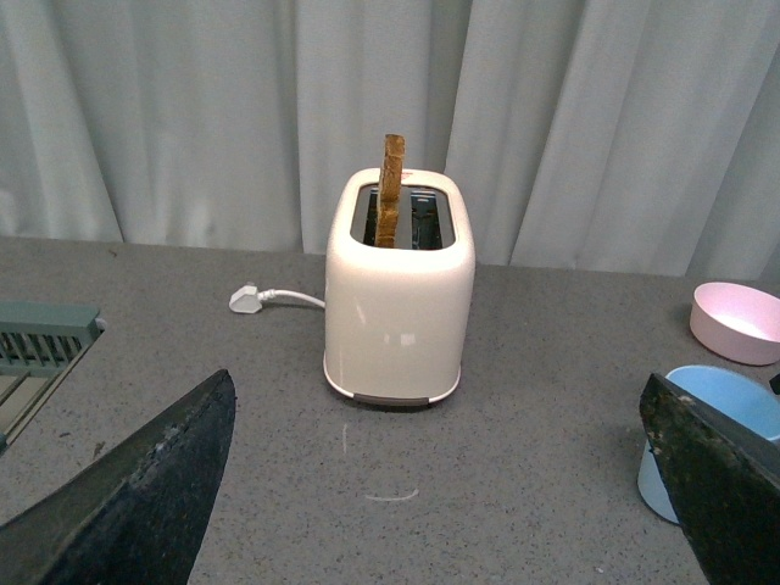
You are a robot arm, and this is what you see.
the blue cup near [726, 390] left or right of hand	Right.
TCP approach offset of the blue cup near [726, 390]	9 in.
